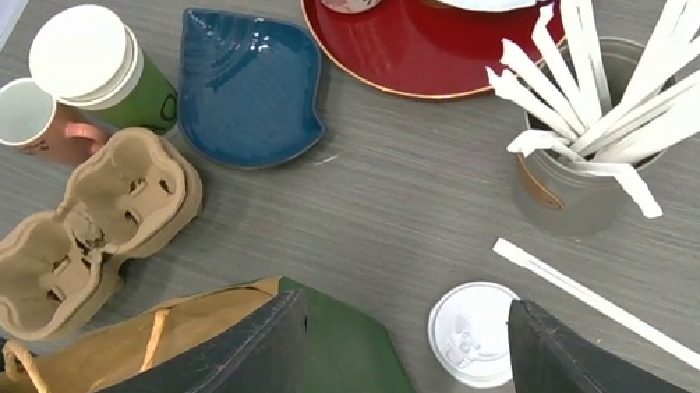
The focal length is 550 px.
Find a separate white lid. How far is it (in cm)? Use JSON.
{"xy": [470, 318], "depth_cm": 46.9}
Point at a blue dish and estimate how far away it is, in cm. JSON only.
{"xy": [250, 67], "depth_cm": 57.3}
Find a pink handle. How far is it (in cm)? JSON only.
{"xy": [75, 130], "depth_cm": 50.8}
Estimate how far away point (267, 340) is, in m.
0.11
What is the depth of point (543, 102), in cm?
39.0
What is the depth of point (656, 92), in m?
0.37
